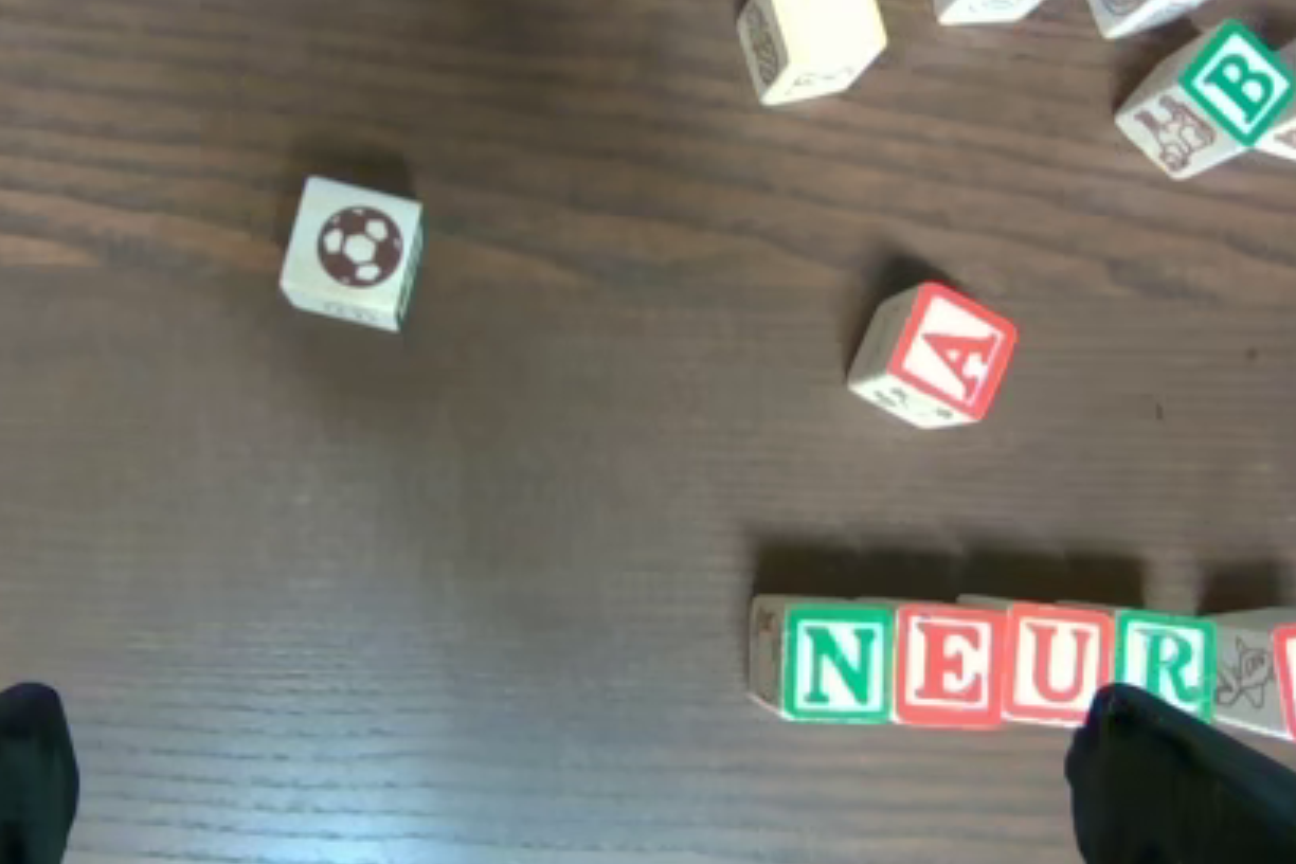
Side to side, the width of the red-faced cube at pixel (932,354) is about 3.6 centimeters.
